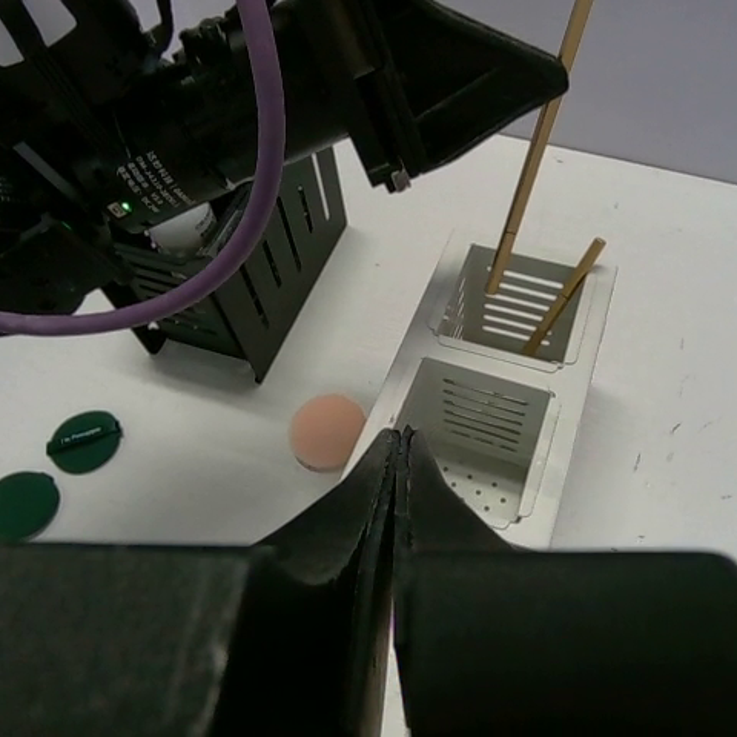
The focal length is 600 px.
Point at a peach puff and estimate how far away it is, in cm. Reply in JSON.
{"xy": [329, 430], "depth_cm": 45.4}
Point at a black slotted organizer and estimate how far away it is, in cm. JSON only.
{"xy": [271, 260], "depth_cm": 45.4}
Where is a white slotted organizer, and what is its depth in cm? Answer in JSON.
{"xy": [489, 421], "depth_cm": 37.1}
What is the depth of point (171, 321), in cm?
47.2
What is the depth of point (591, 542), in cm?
40.8
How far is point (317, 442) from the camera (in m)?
0.45
